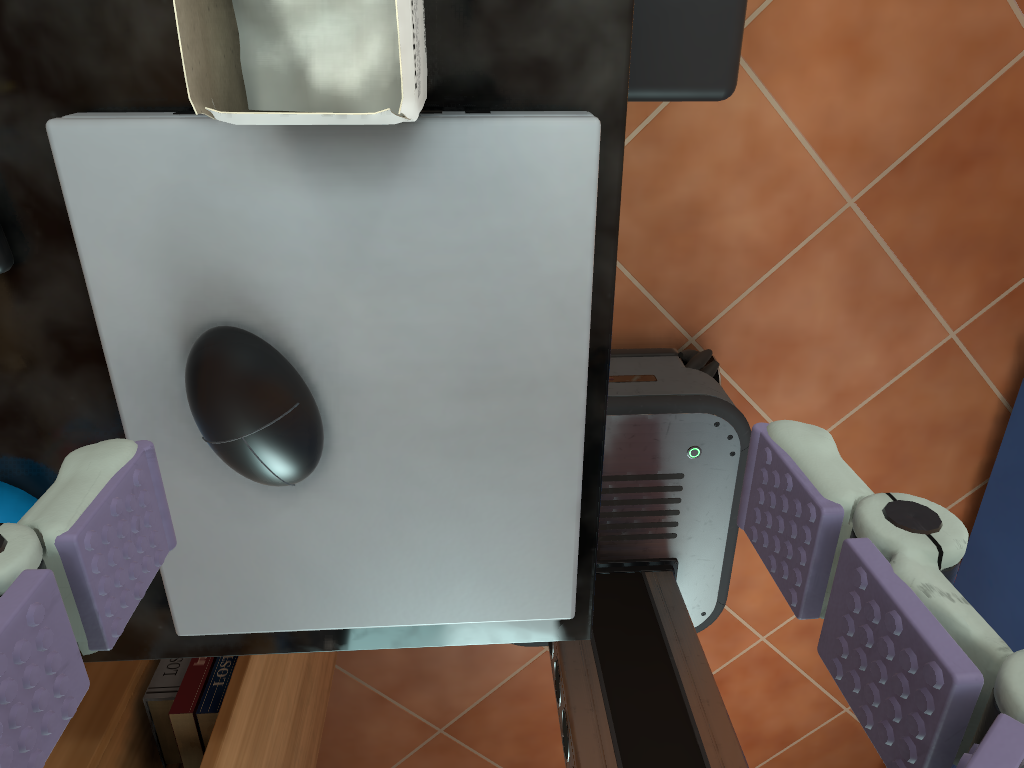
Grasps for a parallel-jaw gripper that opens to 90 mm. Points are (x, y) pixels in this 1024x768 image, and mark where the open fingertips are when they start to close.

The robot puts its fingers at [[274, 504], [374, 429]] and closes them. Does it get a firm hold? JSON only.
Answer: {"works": false, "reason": "slips"}

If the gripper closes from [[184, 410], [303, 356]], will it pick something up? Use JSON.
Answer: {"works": true}

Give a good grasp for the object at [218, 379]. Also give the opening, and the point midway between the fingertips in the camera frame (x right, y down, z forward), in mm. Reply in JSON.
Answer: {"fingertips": [[186, 422], [330, 387]], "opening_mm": 84, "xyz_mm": [-142, 12, 416]}

